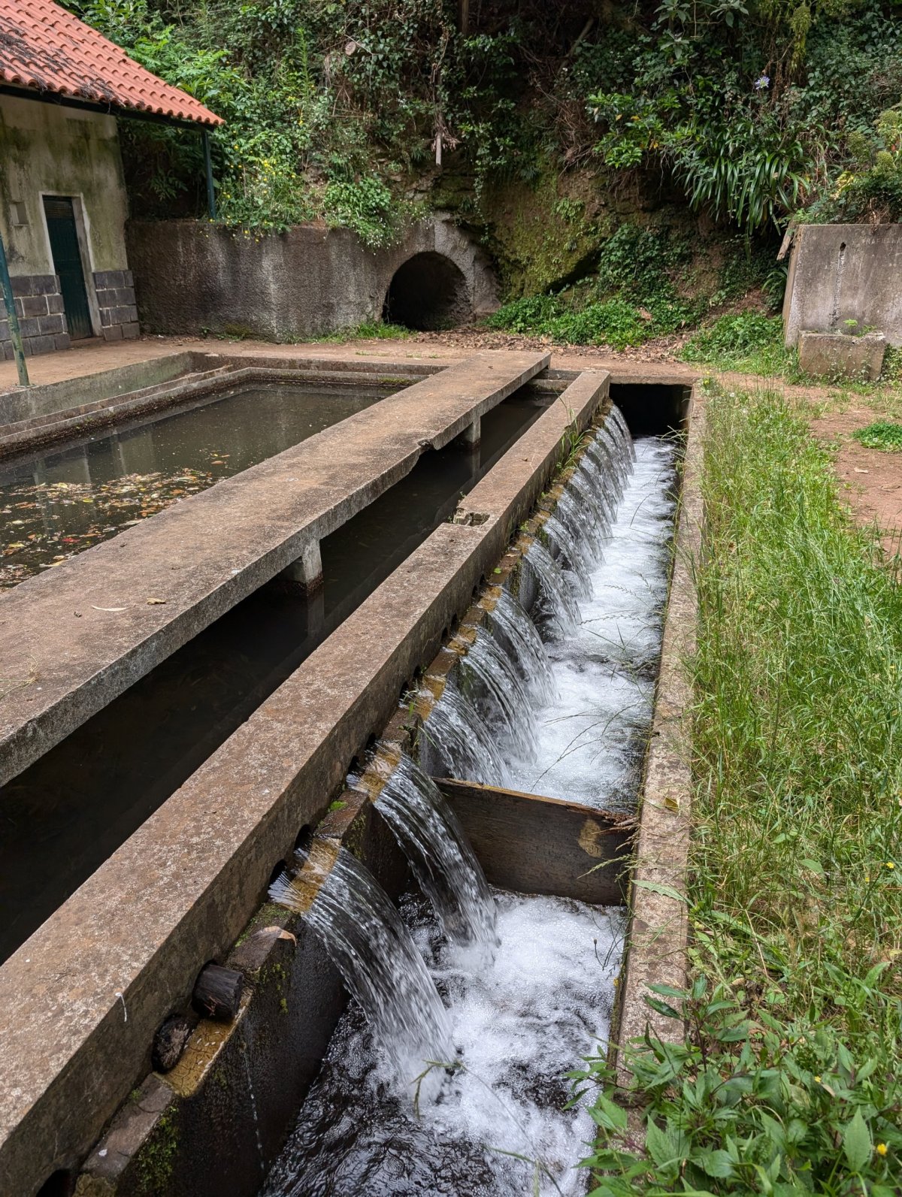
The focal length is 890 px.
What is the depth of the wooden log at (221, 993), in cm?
223.0
